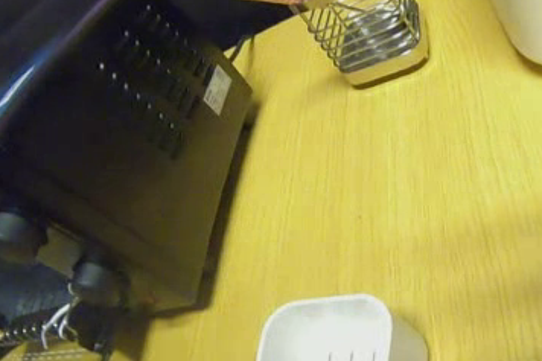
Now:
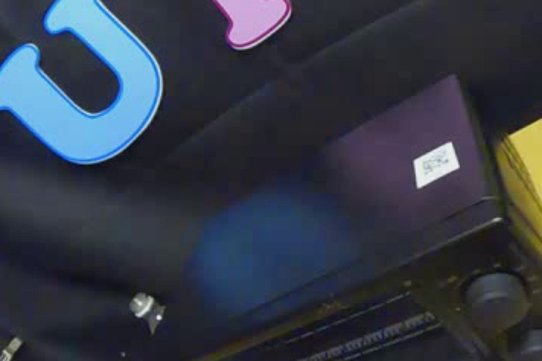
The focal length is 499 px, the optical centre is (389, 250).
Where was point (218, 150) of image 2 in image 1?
[30, 40]
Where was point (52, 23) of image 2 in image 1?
out of view
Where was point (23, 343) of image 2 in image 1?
out of view
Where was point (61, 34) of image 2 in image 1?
out of view
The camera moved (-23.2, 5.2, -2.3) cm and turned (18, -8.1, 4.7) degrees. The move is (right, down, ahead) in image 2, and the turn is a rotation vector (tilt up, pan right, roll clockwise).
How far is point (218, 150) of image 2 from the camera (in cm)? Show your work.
In image 1: (30, 40)
Lens distortion: too large to triangulate
Estimated depth ≈ 77.2 cm
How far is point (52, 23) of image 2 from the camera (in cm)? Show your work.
In image 1: out of view, so can't triangulate
Estimated depth ≈ 59.6 cm
